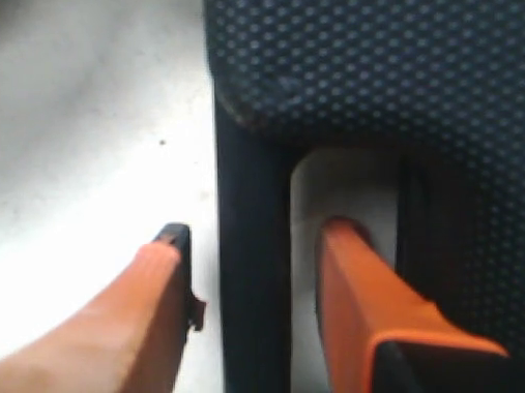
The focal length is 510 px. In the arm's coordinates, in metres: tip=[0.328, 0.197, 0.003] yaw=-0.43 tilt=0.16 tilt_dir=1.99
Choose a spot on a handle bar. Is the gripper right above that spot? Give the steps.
Handle bar: at (252, 309)
Where the gripper would land: (256, 259)
Error right in the picture ≈ 0.000 m
Error up in the picture ≈ -0.007 m
Picture right, in the arm's axes = (cos(yaw), sin(yaw)) = (cos(-0.43), sin(-0.43)) = (0.909, -0.417)
Picture up, in the arm's axes = (-sin(yaw), cos(yaw)) = (0.417, 0.909)
Move = error right × picture right + error up × picture up = 0.000 × (0.909, -0.417) + (-0.007) × (0.417, 0.909) = (-0.003, -0.006) m
Goal = tip + move = (0.328, 0.197) + (-0.003, -0.006) = (0.325, 0.191) m
Length of the move = √((-0.003)² + (-0.006)²) = 0.007 m
Lined up (within 0.02 m)? 0.007 < 0.02, so yes
